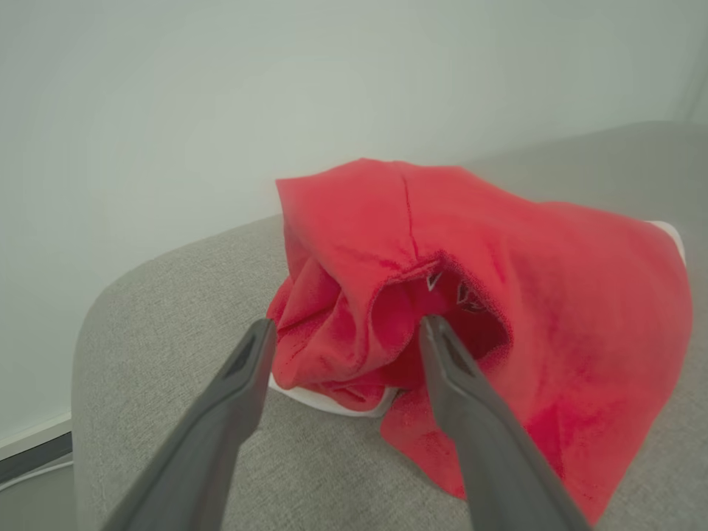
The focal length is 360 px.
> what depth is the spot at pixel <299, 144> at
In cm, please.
53.7 cm
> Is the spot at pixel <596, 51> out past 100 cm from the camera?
no
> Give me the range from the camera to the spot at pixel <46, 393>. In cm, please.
45.5 cm
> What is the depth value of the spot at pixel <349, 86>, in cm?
53.0 cm
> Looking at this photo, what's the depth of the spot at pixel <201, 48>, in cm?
41.7 cm
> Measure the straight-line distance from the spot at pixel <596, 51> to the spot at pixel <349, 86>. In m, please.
0.455 m
